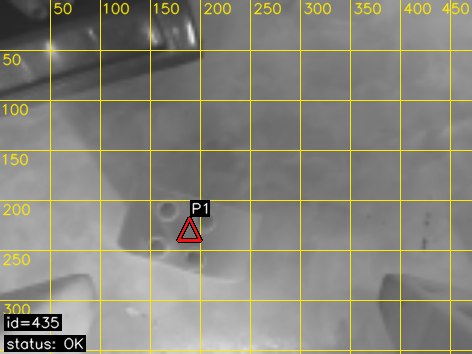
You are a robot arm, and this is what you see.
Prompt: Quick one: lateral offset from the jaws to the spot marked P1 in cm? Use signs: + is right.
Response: -2.0

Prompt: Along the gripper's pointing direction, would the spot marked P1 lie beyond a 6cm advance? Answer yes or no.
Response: No

